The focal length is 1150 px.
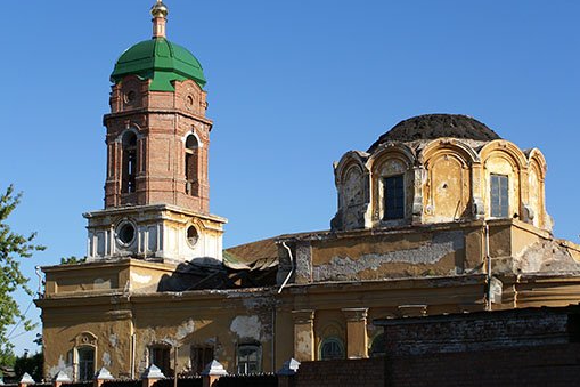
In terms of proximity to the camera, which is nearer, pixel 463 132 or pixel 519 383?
pixel 519 383

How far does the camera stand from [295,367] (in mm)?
23746

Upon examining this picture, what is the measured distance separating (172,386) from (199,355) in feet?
24.3

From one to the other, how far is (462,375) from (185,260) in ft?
72.4

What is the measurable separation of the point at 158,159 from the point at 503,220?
13757 mm

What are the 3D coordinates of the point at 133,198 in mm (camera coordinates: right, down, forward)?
(-5391, 157, 39815)

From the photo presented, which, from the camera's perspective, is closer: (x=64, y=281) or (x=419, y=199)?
(x=419, y=199)

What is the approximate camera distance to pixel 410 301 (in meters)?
31.1

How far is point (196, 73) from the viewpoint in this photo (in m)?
41.7

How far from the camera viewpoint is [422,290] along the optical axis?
3100 centimetres

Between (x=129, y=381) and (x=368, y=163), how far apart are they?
374 inches

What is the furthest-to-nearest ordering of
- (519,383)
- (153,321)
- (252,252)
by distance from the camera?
(252,252) > (153,321) > (519,383)

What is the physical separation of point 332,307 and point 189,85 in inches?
475

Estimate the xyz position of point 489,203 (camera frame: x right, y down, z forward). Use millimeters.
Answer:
(5643, 289, 32711)

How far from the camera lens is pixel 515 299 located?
2995 centimetres

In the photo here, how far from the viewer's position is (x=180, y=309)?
35.7 metres

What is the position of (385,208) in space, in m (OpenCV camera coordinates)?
(2.77, 0.43, 33.41)

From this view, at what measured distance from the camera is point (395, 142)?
33501mm

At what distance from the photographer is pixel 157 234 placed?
127ft

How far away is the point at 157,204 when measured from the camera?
38670 millimetres

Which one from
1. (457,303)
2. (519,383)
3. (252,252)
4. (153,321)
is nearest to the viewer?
(519,383)

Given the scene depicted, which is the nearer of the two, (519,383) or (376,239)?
(519,383)

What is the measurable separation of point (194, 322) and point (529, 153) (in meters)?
11.3
